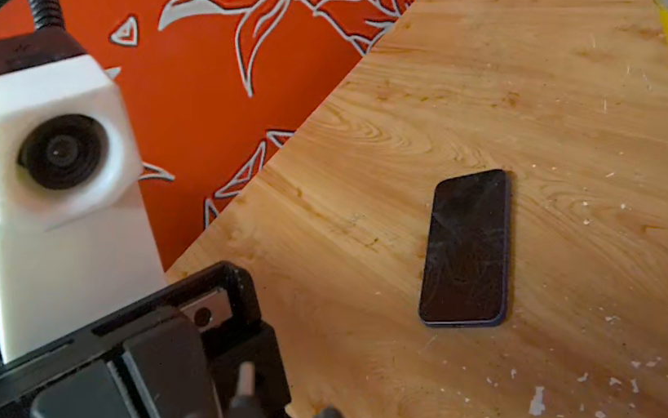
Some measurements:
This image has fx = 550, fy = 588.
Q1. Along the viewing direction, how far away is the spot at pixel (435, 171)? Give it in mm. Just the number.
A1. 603

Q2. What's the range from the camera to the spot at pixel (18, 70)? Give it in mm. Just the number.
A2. 128

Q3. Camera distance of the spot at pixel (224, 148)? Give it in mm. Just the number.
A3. 807

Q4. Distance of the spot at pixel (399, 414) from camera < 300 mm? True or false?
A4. false

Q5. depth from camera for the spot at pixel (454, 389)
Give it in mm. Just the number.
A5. 447

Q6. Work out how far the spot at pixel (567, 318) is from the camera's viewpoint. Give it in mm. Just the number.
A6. 434

